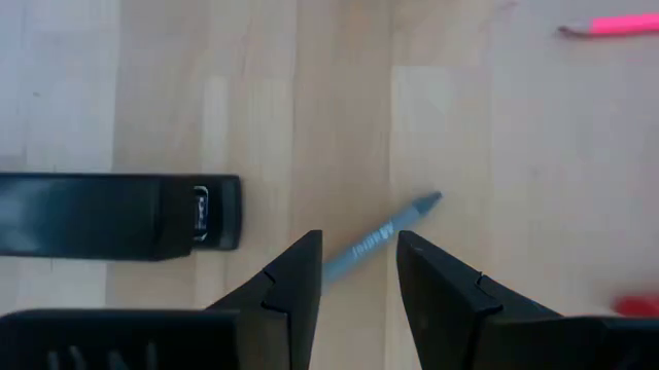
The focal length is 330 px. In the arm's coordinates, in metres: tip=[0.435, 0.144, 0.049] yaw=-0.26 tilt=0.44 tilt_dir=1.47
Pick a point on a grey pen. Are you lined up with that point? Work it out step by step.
Grey pen: at (380, 238)
Spot straight below the gripper: (362, 236)
Error right in the picture ≈ 0.009 m
Error up in the picture ≈ -0.001 m
Picture right, in the arm's axes = (cos(yaw), sin(yaw)) = (cos(-0.26), sin(-0.26)) = (0.966, -0.257)
Picture up, in the arm's axes = (-sin(yaw), cos(yaw)) = (0.257, 0.966)
Move = error right × picture right + error up × picture up = 0.009 × (0.966, -0.257) + (-0.001) × (0.257, 0.966) = (0.008, -0.003) m
Target = tip + move = (0.435, 0.144) + (0.008, -0.003) = (0.443, 0.141) m
Distance to move = √(0.008² + (-0.003)²) = 0.009 m
Lined up (within 0.02 m)? 0.009 < 0.02, so yes
